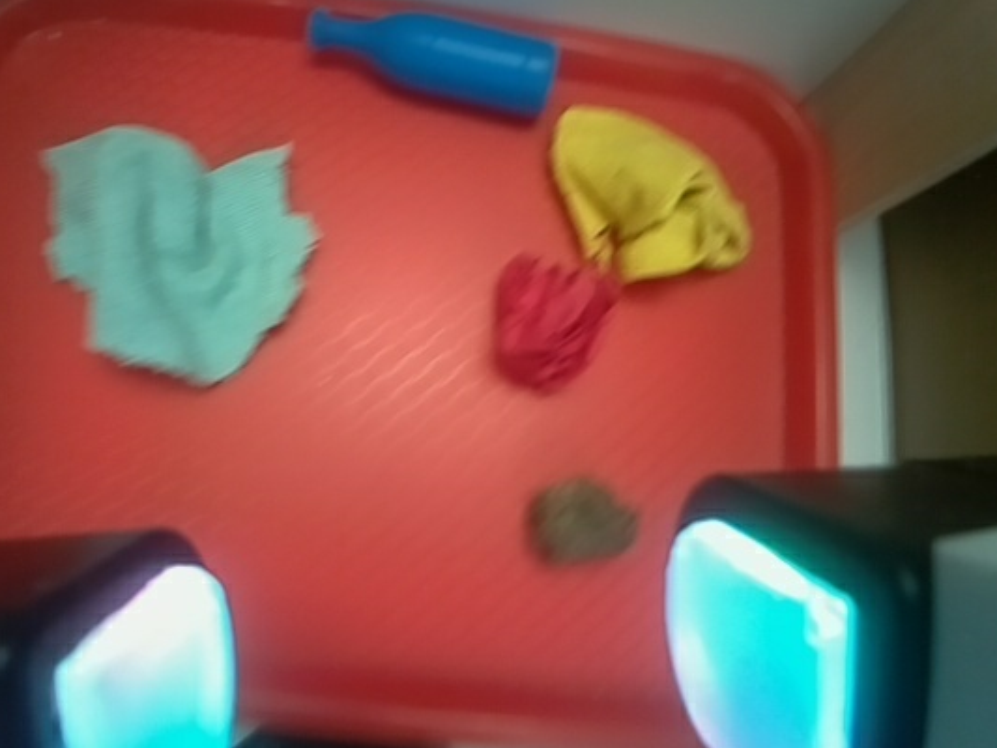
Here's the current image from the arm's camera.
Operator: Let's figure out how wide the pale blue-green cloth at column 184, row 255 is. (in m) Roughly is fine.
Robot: 0.11 metres
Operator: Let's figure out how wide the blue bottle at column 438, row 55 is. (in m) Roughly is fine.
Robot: 0.03 metres
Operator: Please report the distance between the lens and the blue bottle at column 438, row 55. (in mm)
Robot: 274 millimetres
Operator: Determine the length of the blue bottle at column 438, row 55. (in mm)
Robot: 115 millimetres
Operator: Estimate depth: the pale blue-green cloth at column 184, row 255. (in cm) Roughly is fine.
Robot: 25 centimetres
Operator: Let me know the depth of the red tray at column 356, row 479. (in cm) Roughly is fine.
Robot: 25 centimetres
